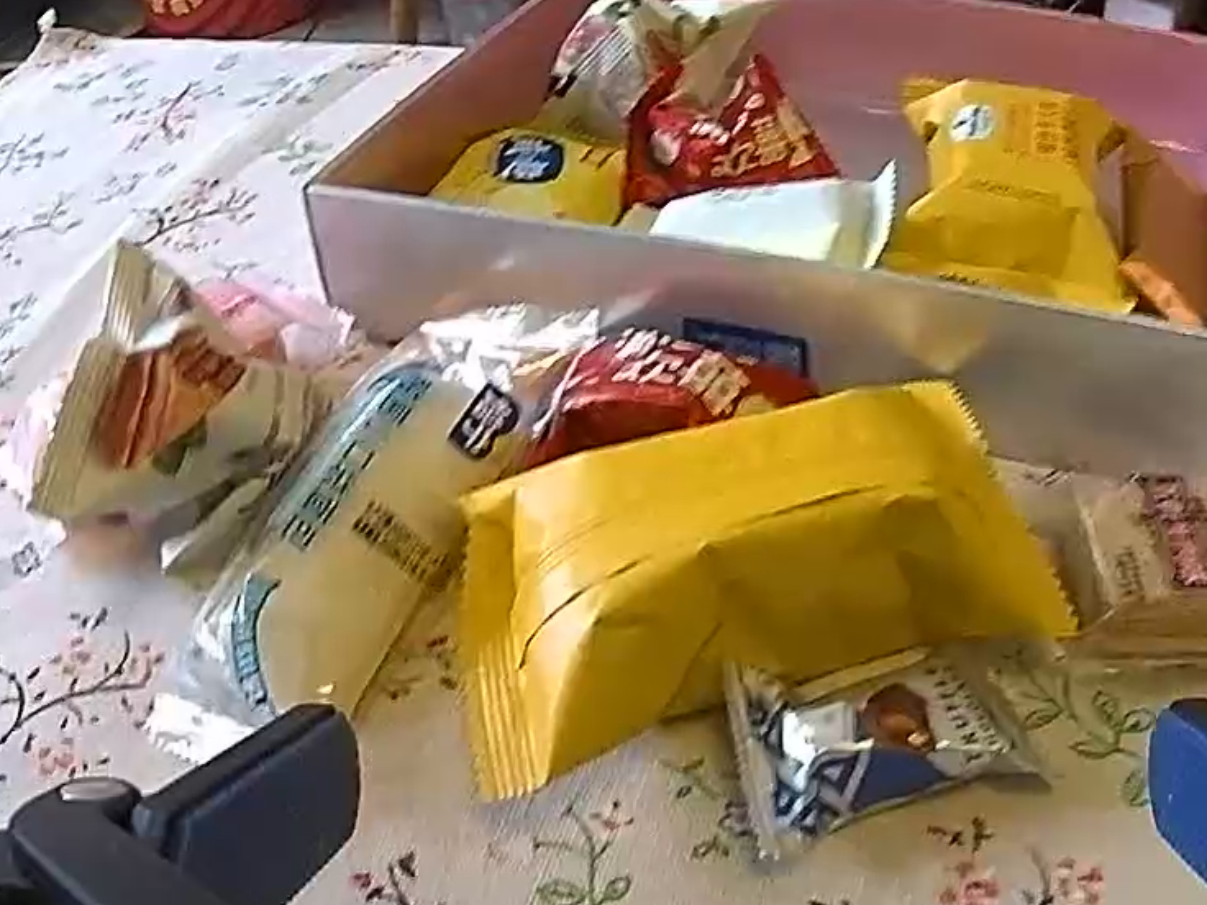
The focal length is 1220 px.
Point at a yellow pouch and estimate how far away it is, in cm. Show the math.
Location: (520, 169)
Endpoints: (456, 161), (621, 187)
Size in pixels = √((621 − 456)² + (187 − 161)²) = 167 px
True size ≈ 5.1 cm
Depth = focal length × true size / size in pixels = 1220 × 5.1 / 167 = 37.3 cm
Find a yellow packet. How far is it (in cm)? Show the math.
Location: (830, 532)
Endpoints: (462, 649), (1004, 492)
Size in pixels = √((1004 − 462)² + (649 − 492)²) = 564 px
True size ≈ 10.8 cm
Depth = focal length × true size / size in pixels = 1220 × 10.8 / 564 = 23.4 cm
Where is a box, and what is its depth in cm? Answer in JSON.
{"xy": [1076, 391], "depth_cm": 27.5}
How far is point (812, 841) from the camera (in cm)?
21.1
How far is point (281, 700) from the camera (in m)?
0.214
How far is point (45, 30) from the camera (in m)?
0.533
